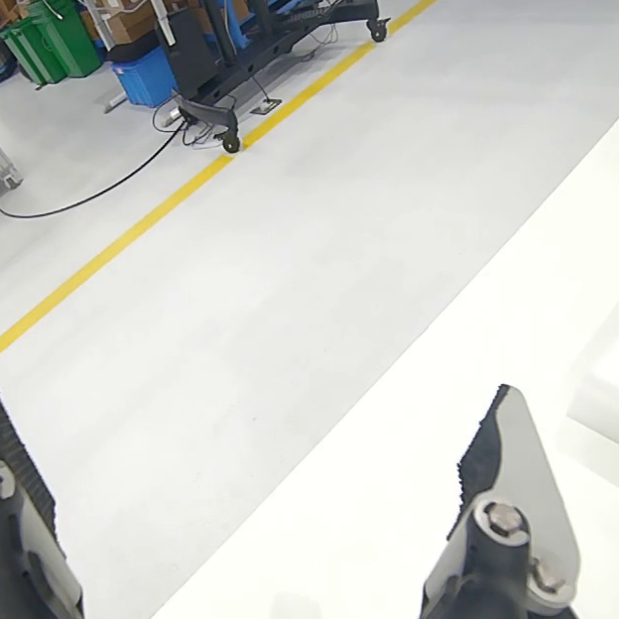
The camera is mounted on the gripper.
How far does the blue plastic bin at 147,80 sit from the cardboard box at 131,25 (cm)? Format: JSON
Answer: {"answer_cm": 29.9}
